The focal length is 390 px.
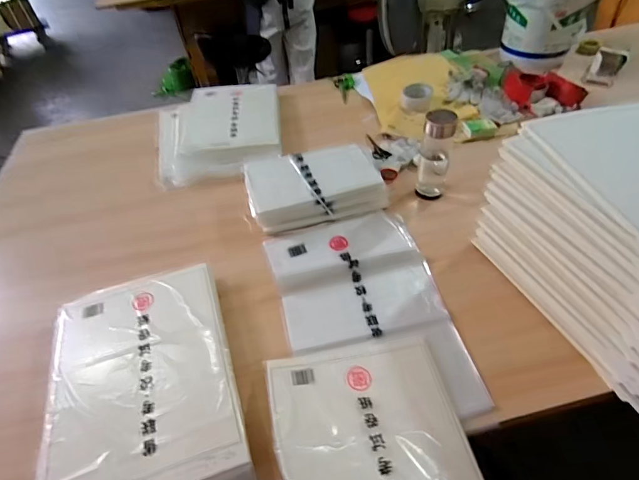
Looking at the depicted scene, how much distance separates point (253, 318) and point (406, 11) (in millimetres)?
1360

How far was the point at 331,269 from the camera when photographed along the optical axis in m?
0.77

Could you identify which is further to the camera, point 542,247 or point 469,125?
point 469,125

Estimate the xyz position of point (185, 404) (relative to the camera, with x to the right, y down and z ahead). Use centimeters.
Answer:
(-19.6, 24.1, 54.8)

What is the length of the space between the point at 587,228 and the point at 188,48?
8.751 ft

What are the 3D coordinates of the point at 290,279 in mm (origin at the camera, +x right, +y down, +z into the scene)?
(-57, 79, 752)

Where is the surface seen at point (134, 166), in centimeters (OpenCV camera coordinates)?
(-48.2, -18.9, 100.7)

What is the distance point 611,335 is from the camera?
530 millimetres

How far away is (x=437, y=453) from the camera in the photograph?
50.2 cm

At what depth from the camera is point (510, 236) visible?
0.67 meters

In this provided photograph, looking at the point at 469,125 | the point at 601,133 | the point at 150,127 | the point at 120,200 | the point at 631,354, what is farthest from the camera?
the point at 150,127

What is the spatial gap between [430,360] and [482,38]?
234.6 centimetres

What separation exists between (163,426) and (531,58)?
57.39 inches

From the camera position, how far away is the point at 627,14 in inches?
73.33

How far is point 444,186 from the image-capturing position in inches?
35.58

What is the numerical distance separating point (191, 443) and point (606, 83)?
4.638 ft

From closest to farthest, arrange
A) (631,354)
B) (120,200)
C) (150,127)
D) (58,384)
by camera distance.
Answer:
(631,354), (58,384), (120,200), (150,127)

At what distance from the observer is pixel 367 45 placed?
2.67 m

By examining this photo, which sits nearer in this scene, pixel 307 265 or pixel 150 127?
pixel 307 265

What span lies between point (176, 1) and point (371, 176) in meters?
2.10

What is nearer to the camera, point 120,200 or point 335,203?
point 335,203

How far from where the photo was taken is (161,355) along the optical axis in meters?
0.61

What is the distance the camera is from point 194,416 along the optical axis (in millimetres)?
535
